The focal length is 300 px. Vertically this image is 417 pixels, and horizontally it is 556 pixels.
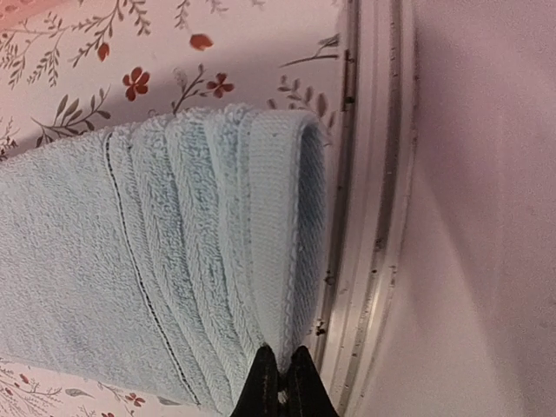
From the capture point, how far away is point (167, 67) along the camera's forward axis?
0.427 ft

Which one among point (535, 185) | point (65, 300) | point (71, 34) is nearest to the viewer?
point (535, 185)

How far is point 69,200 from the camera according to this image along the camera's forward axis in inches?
5.10

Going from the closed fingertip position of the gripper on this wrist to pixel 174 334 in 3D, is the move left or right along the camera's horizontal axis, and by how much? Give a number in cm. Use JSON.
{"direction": "left", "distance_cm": 5.7}

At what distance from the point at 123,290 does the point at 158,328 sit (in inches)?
1.10

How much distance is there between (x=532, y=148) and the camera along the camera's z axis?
8.5cm

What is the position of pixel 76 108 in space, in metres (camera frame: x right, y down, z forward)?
(-0.113, -0.055, 0.132)

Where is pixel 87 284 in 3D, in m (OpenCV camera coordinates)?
(-0.112, 0.045, 0.144)

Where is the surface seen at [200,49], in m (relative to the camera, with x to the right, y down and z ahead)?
(-0.039, -0.078, 0.129)

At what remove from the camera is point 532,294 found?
0.078m

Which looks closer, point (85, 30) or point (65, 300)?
point (85, 30)

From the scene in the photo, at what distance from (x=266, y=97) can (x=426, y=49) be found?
0.400 ft

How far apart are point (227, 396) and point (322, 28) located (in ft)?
0.682

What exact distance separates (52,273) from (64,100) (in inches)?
4.10

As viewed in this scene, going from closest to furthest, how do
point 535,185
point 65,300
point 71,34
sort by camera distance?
point 535,185 → point 71,34 → point 65,300

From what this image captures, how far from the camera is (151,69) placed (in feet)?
0.427

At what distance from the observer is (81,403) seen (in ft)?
0.556

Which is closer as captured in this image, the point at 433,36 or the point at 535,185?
the point at 535,185

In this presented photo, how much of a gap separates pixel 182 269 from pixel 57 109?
11.9 centimetres

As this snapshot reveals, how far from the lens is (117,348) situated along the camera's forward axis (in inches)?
5.89

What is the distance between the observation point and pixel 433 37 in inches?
5.98

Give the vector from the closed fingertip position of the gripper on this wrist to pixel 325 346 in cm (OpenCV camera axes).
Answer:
(2.6, 3.1, 6.9)

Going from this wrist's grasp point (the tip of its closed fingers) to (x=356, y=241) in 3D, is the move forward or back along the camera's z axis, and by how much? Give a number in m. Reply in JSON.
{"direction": "forward", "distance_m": 0.059}

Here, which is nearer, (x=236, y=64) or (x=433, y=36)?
(x=236, y=64)

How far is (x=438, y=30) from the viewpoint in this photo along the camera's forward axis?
5.76 inches

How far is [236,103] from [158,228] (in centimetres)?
6.9

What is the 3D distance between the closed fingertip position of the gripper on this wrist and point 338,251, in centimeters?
7.1
